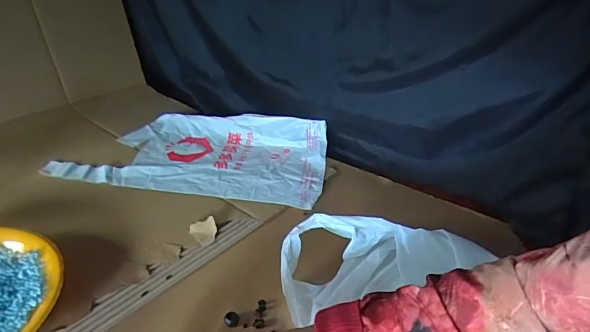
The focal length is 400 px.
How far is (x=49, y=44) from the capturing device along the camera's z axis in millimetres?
903

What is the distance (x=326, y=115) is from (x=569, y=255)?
519 mm

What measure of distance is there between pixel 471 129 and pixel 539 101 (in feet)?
0.320

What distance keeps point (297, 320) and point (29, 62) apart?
0.919m

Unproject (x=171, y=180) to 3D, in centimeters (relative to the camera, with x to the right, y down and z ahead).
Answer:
(-20.6, 2.5, 66.6)

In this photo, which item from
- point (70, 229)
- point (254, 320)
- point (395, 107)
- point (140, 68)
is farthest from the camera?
point (140, 68)

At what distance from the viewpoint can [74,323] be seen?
42.6cm

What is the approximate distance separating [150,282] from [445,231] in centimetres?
35.0

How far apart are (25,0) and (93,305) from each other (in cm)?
71.2

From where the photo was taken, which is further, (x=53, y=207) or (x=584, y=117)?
(x=53, y=207)

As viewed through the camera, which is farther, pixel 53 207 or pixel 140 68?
pixel 140 68

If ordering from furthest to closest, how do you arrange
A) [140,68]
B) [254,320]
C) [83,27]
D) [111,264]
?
[140,68] → [83,27] → [111,264] → [254,320]

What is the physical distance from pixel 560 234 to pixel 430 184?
0.193 meters

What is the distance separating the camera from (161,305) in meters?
0.452

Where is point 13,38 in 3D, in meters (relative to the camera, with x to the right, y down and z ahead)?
(-0.644, -0.293, 0.916)

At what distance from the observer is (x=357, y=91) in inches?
26.98

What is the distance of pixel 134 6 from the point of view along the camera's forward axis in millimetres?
952

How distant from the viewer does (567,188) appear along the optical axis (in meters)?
0.522

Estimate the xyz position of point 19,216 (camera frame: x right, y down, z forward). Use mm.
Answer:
(-398, 73, 578)

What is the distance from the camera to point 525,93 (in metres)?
0.543

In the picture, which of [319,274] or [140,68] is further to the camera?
[140,68]

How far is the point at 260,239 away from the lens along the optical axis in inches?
21.93

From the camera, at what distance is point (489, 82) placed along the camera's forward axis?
1.852ft
